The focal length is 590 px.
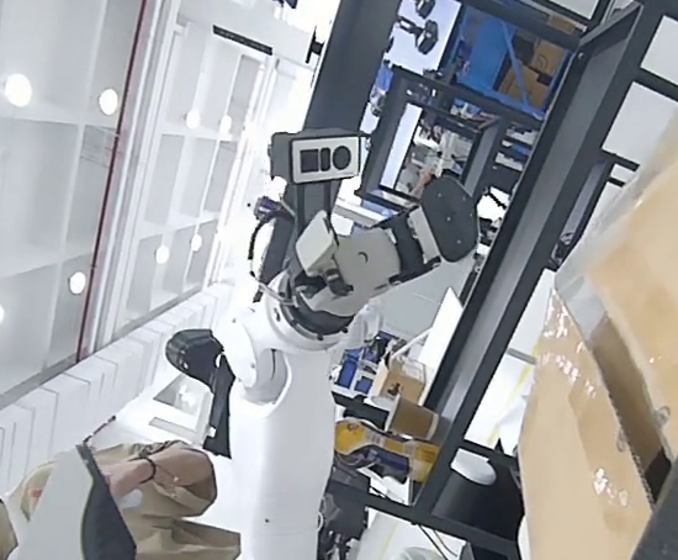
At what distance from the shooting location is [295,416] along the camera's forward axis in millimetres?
542

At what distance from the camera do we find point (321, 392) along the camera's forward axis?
548mm

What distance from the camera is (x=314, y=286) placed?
456 mm

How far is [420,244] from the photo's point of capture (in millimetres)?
444

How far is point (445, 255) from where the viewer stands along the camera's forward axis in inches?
17.29

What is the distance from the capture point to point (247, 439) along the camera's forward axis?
557 mm

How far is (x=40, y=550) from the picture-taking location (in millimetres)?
92

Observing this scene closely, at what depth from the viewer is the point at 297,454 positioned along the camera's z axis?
0.543 m
